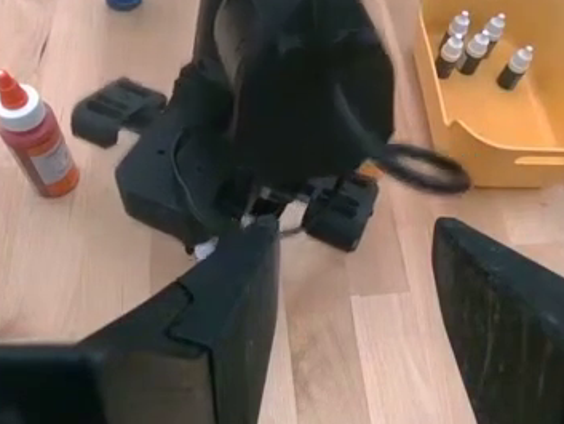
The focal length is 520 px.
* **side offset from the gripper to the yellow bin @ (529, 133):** 194 mm to the right
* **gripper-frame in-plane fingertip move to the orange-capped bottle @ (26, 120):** 183 mm to the left, 33 mm down
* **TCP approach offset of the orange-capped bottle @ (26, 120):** 207 mm
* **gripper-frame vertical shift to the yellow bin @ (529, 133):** 90 mm down
